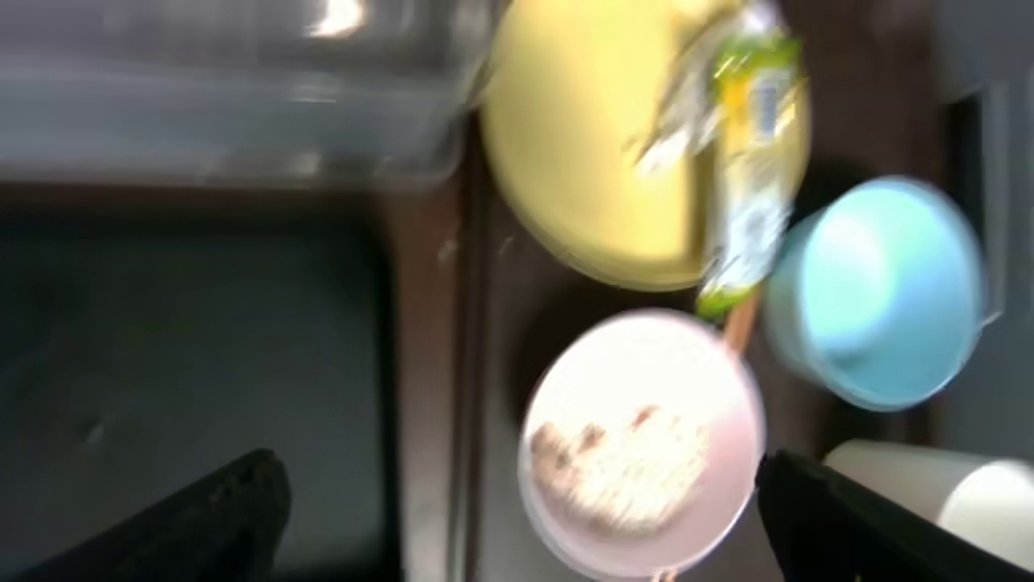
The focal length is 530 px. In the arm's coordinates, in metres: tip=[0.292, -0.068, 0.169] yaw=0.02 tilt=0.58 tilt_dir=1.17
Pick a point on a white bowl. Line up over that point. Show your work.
White bowl: at (638, 445)
Where the gripper would land: (428, 381)
Error right in the picture ≈ 0.114 m
Error up in the picture ≈ -0.035 m
Picture right, in the arm's axes = (cos(yaw), sin(yaw)) = (cos(0.02), sin(0.02)) = (1.000, 0.020)
Picture up, in the arm's axes = (-sin(yaw), cos(yaw)) = (-0.020, 1.000)
Move = error right · picture right + error up · picture up = 0.114 · (1.000, 0.020) + (-0.035) · (-0.020, 1.000) = (0.115, -0.033) m
New position = tip + move = (0.292, -0.068) + (0.115, -0.033) = (0.407, -0.101) m
Length of the move = √(0.115² + (-0.033)²) = 0.120 m
Lined up before the move (within 0.02 m)? 0.120 ≥ 0.02, so no
